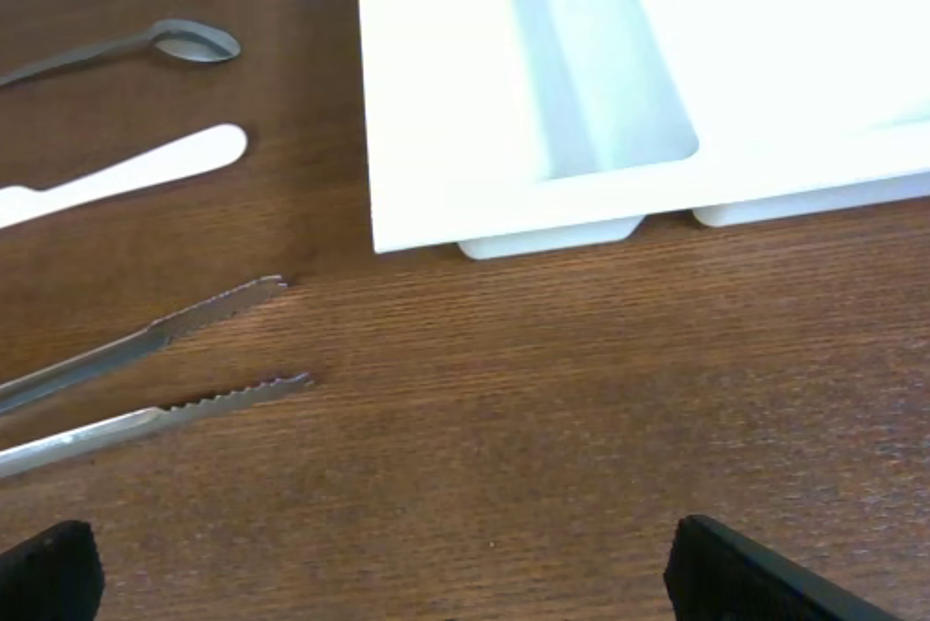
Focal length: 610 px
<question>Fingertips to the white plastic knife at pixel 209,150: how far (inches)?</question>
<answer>approximately 8.3 in</answer>
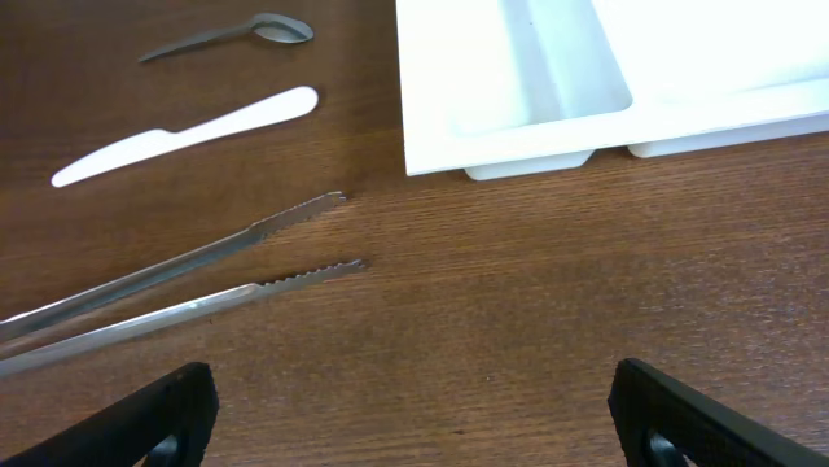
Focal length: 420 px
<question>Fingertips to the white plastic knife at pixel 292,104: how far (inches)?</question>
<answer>approximately 8.3 in</answer>
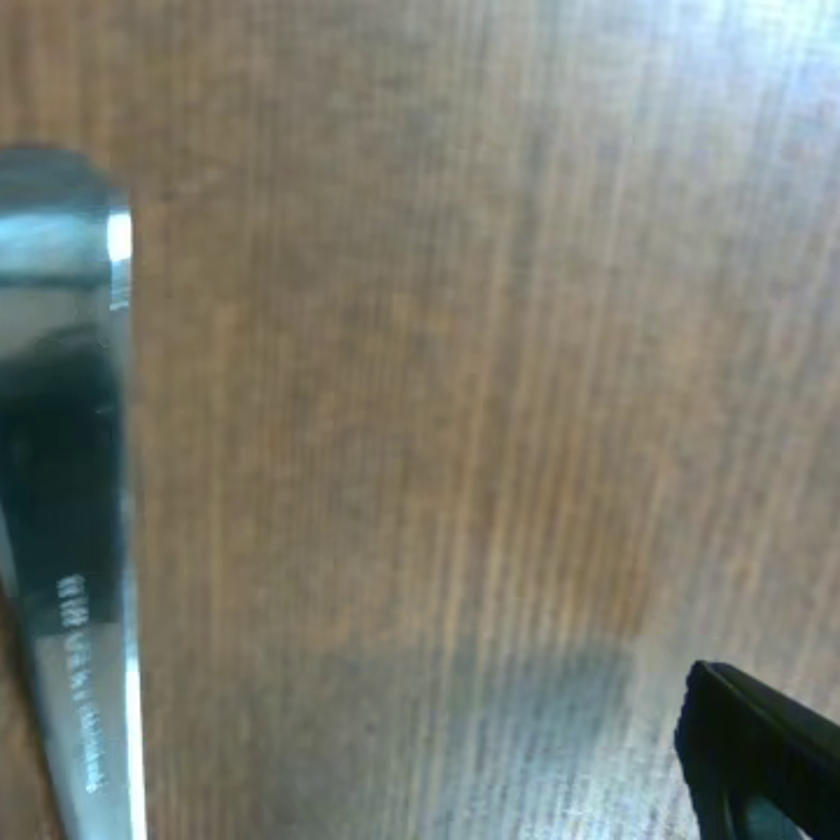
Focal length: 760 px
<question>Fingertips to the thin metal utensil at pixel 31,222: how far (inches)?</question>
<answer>approximately 2.5 in</answer>
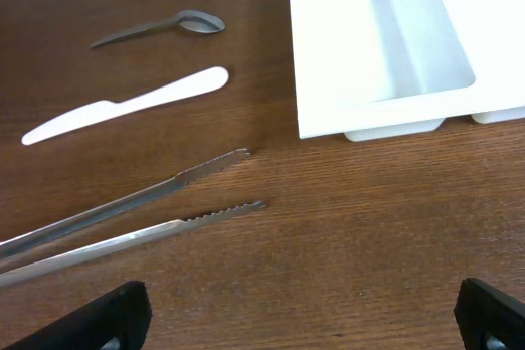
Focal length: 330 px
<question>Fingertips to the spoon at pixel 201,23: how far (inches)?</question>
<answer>approximately 10.8 in</answer>
